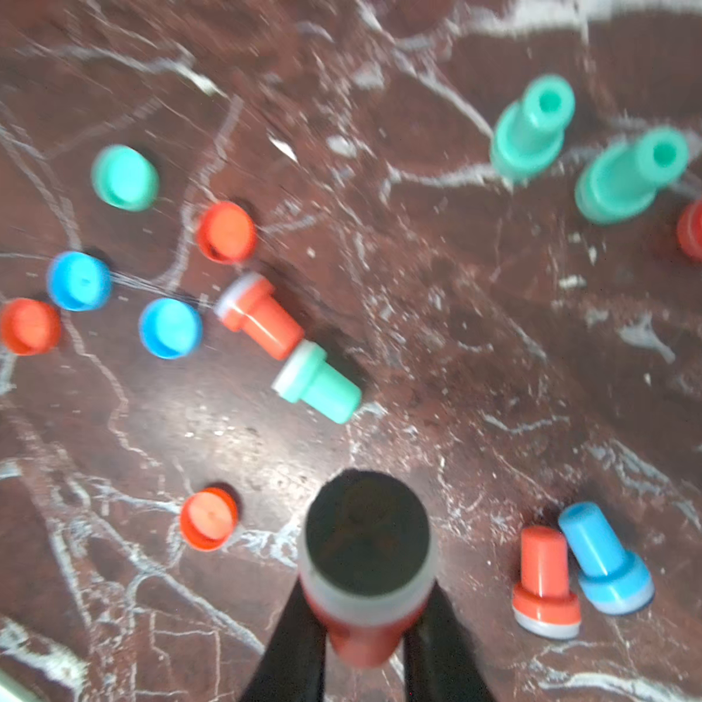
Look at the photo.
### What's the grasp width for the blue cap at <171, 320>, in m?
0.030 m

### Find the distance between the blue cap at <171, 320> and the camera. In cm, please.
19.3 cm

